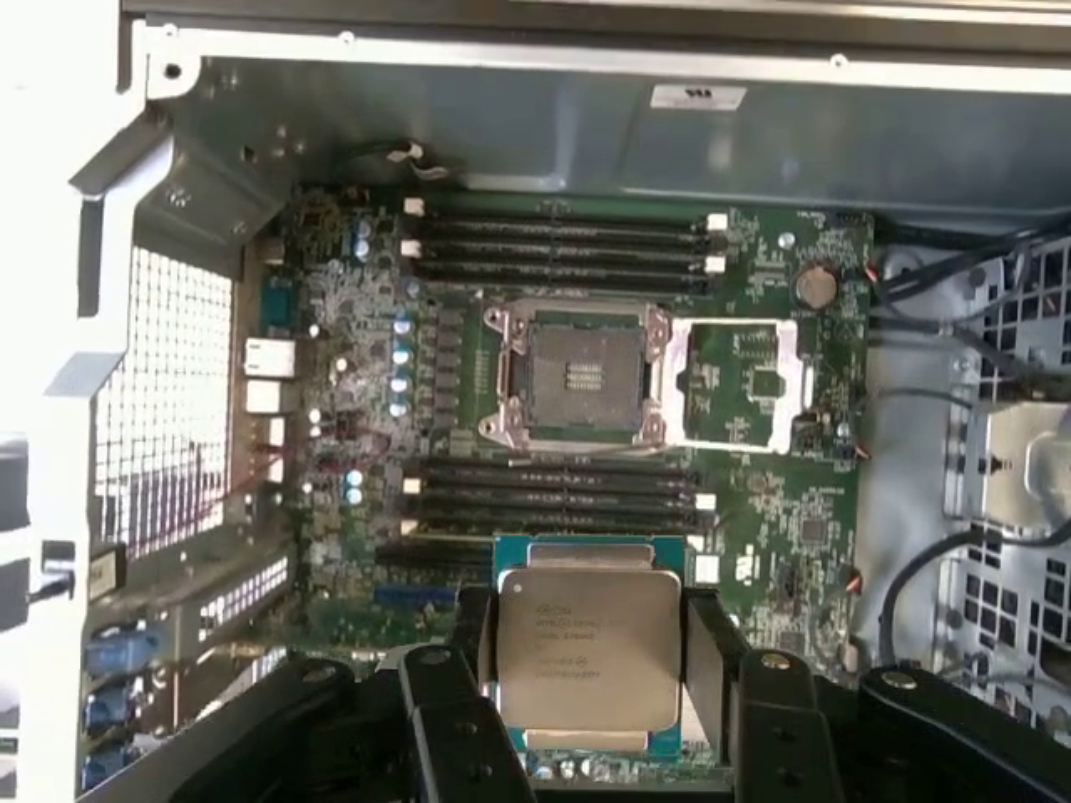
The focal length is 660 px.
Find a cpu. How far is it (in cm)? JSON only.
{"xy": [579, 649], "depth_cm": 15.4}
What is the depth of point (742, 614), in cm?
33.9
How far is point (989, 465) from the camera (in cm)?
25.3
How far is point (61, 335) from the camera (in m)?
0.200
